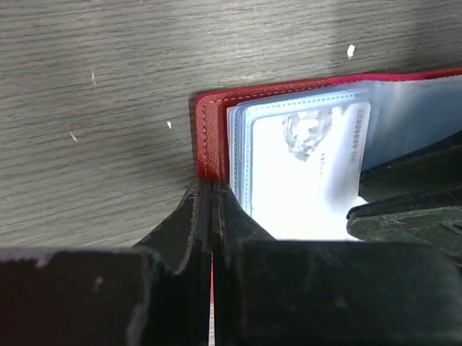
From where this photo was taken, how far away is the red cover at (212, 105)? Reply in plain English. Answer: 0.140 m.
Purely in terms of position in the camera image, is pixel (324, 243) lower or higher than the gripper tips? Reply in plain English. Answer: Pixel (324, 243) is lower in the camera image.
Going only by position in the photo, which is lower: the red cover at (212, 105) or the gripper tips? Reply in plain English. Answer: The gripper tips are lower in the photo.
